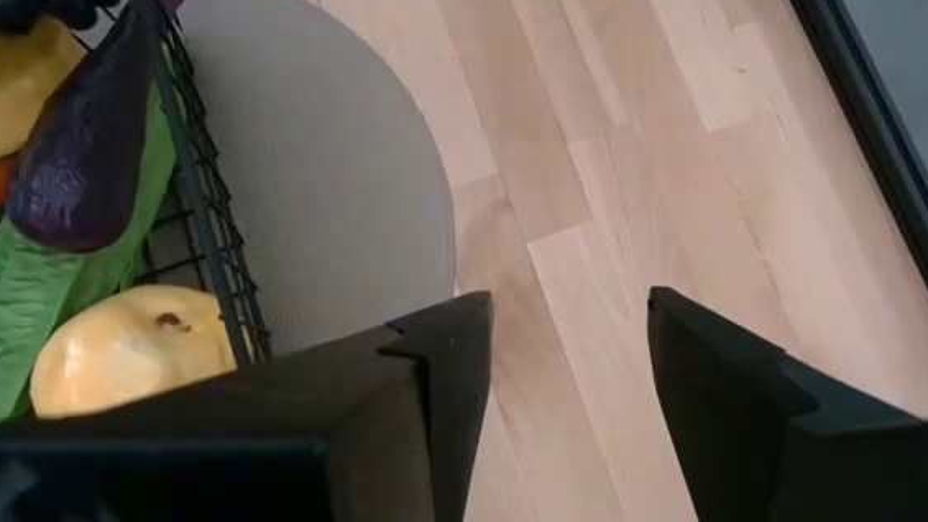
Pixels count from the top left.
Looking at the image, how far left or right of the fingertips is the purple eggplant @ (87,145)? Roughly 175 millimeters left.
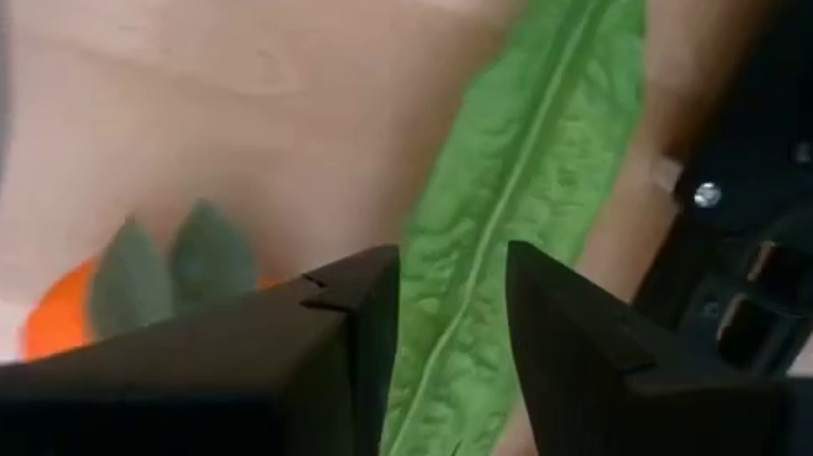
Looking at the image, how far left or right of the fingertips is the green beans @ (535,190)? Roughly 29 millimeters right.
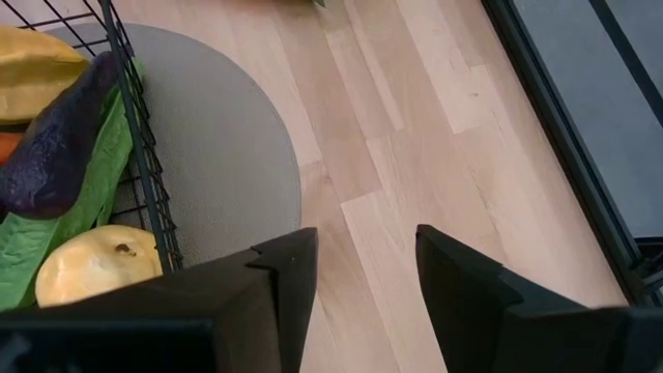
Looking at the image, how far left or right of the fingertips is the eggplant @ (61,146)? Roughly 176 millimeters left.
